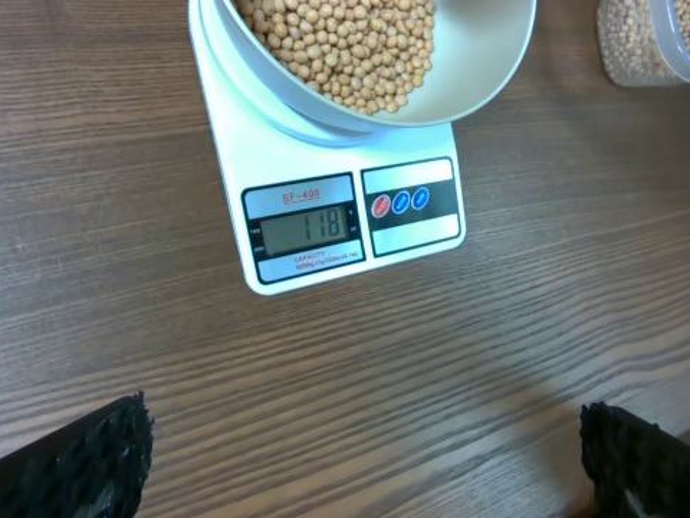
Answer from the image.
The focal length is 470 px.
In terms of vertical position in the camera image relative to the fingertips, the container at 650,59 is further up.
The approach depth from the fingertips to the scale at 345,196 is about 20.0 cm.
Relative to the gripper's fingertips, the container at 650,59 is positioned 21.2 cm to the right, 5.4 cm up and 32.1 cm forward.
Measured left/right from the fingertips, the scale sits 1.9 cm to the left.
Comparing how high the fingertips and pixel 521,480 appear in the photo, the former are higher.
